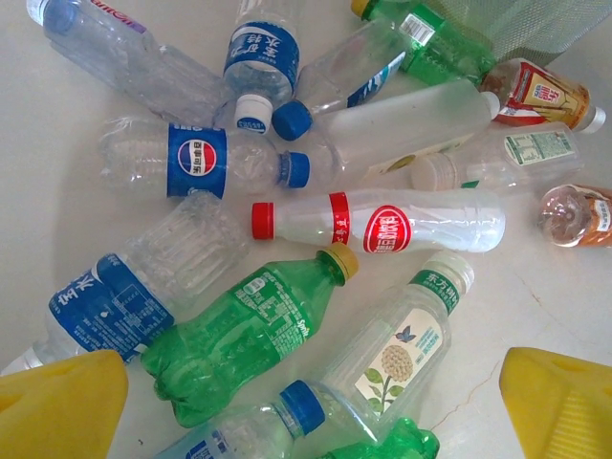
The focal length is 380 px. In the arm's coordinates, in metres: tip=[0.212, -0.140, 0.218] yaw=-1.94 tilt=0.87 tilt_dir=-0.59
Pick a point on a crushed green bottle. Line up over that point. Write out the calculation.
Crushed green bottle: pixel (406, 442)
Spot straight below the gripper: (252, 378)
Offset right in the image ~ 0.102 m
Offset up in the image ~ -0.039 m
Image right, in the arm's axes = (cos(yaw), sin(yaw)) = (cos(-1.94), sin(-1.94)) = (-0.361, -0.933)
Image up, in the arm's axes = (-sin(yaw), cos(yaw)) = (0.933, -0.361)
Move = offset right * image right + offset up * image up = 0.102 * (-0.361, -0.933) + (-0.039) * (0.933, -0.361) = (-0.073, -0.081) m
New position = tip + move = (0.212, -0.140) + (-0.073, -0.081) = (0.139, -0.221) m
Distance to move = sqrt((-0.073)**2 + (-0.081)**2) = 0.109 m
Lined up already (within 0.02 m)? 0.109 >= 0.02, so no
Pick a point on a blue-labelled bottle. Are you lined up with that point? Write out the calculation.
Blue-labelled bottle: pixel (262, 62)
Spot straight below the gripper: (252, 378)
Offset right in the image ~ -0.005 m, after correcting for the viewing angle (in raw pixels, the point is right of the landing spot)
Offset up in the image ~ 0.237 m
Image right, in the arm's axes = (cos(yaw), sin(yaw)) = (cos(-1.94), sin(-1.94)) = (-0.361, -0.933)
Image up, in the arm's axes = (-sin(yaw), cos(yaw)) = (0.933, -0.361)
Move = offset right * image right + offset up * image up = -0.005 * (-0.361, -0.933) + 0.237 * (0.933, -0.361) = (0.223, -0.081) m
New position = tip + move = (0.212, -0.140) + (0.223, -0.081) = (0.435, -0.221) m
Distance to move = sqrt(0.223**2 + (-0.081)**2) = 0.237 m
Lined up (within 0.02 m)? 0.237 >= 0.02, so no
